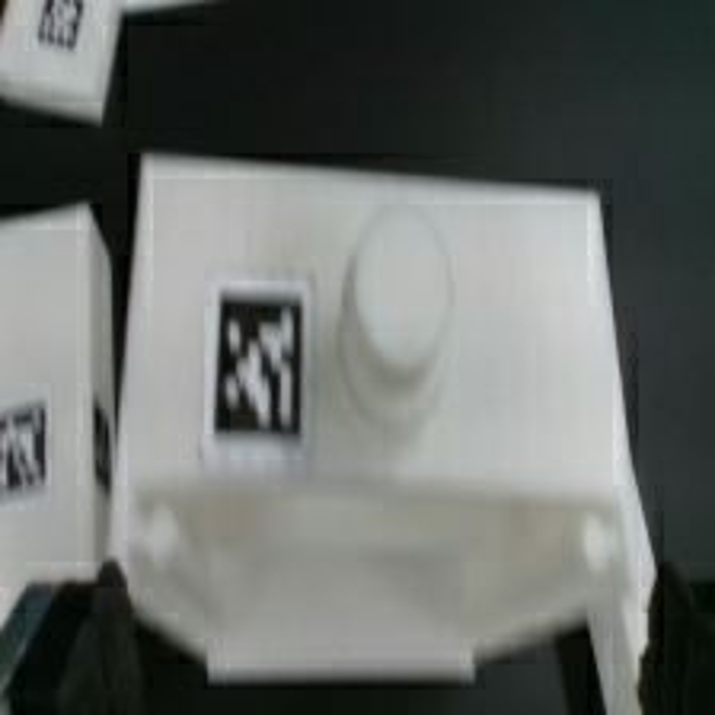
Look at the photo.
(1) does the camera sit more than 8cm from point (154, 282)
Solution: yes
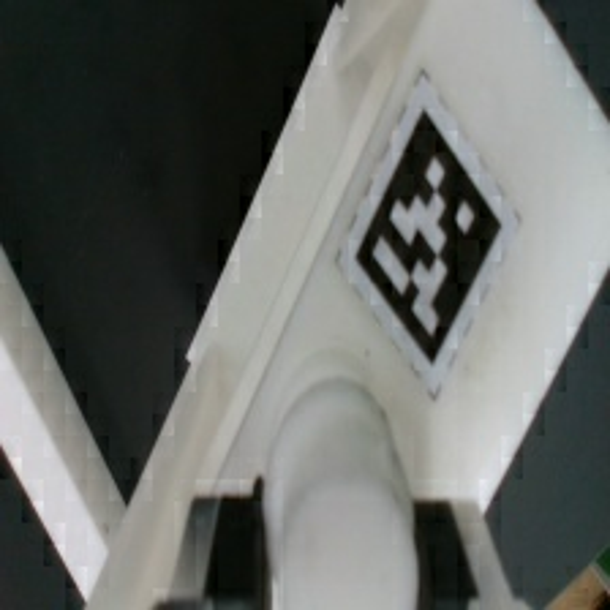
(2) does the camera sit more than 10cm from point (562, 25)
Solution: yes
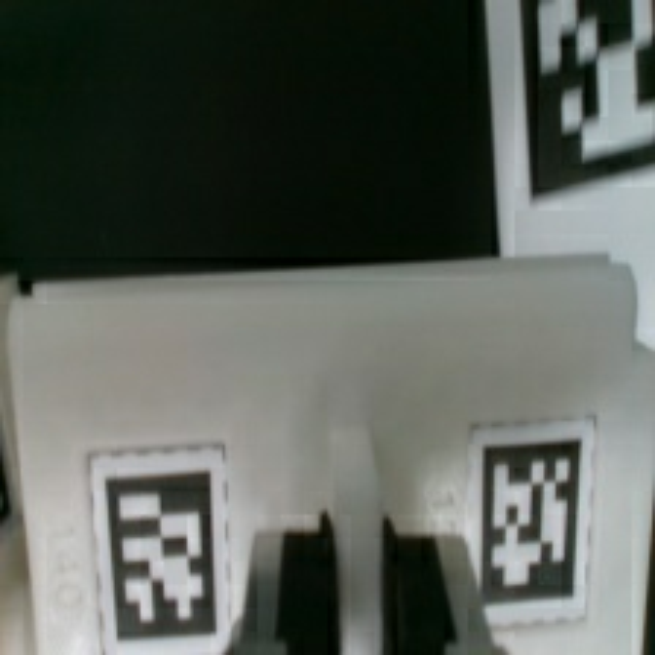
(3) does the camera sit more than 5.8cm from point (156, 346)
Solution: yes
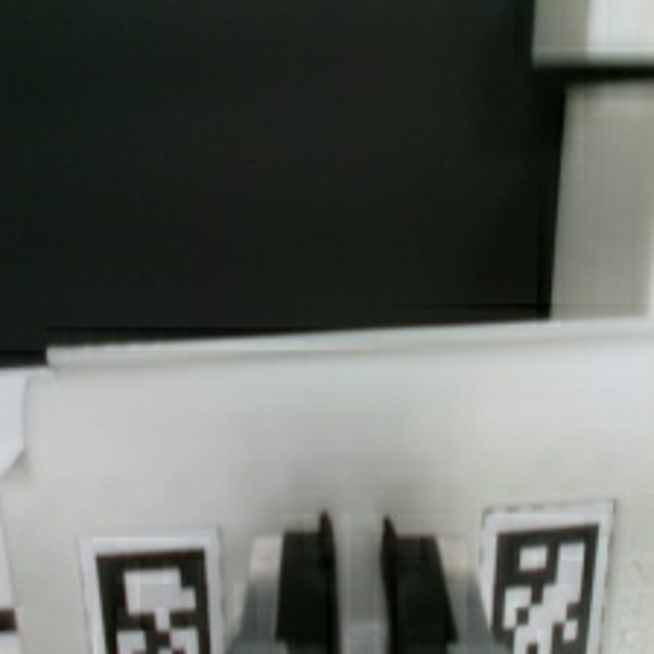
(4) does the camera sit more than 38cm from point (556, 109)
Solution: no
